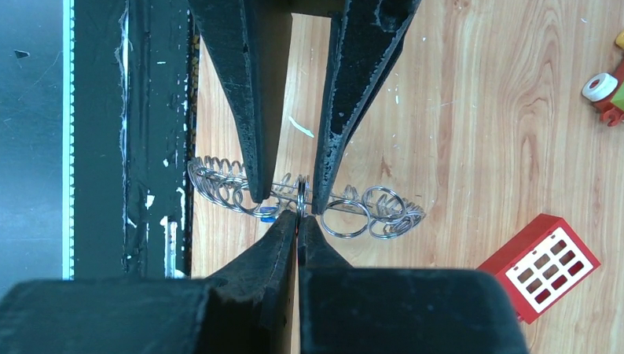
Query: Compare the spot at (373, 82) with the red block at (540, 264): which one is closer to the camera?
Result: The closer one is the spot at (373, 82).
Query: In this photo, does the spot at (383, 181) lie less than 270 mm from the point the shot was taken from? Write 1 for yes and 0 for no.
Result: 0
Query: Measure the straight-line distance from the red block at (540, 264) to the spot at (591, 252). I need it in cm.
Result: My estimate is 5.5 cm.
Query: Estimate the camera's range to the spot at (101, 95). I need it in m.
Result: Maybe 0.349 m.
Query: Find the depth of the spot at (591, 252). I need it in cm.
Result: The spot at (591, 252) sits about 33.8 cm away.
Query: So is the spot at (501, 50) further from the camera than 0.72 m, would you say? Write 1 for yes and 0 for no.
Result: 0
